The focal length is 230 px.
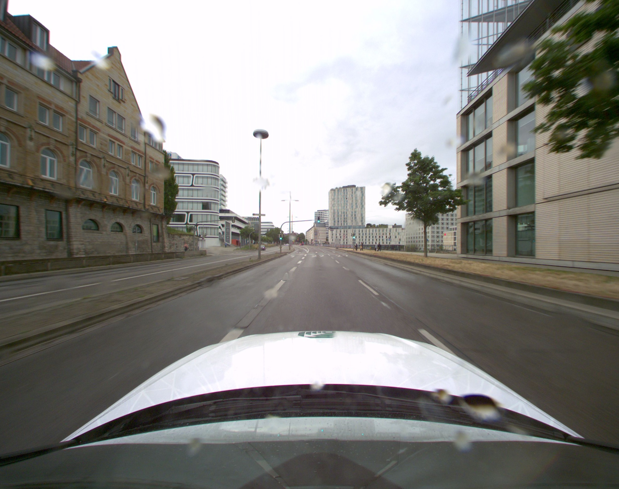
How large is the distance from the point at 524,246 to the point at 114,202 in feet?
122

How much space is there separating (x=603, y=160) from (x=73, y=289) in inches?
995

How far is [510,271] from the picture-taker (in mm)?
9021

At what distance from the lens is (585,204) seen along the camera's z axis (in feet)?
41.8

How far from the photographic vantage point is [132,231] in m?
26.1

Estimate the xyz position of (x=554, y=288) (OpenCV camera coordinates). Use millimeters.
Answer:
(5740, 1077, 5529)

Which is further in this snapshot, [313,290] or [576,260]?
[576,260]

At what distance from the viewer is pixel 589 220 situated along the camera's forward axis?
12526mm

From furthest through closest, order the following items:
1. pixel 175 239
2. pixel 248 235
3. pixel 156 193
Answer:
pixel 248 235 → pixel 175 239 → pixel 156 193

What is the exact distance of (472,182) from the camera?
22.3 meters

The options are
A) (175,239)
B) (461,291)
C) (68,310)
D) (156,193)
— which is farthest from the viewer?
(175,239)

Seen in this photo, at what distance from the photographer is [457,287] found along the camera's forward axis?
25.9 ft

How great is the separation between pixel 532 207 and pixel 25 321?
23.7 metres

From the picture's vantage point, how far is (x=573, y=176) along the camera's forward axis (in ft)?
43.6

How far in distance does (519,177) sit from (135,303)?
2429cm

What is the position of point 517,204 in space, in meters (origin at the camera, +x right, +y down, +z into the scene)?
(15.54, -2.94, 17.66)

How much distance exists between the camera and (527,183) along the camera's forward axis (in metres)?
17.5

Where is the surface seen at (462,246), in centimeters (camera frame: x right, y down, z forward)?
(1510, 33, 2349)

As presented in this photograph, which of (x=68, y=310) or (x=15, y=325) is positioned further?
(x=68, y=310)

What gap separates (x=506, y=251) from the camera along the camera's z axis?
59.3 ft

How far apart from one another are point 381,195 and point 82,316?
2163 centimetres

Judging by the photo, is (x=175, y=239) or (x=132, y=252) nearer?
(x=132, y=252)

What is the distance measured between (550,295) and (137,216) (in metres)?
34.0
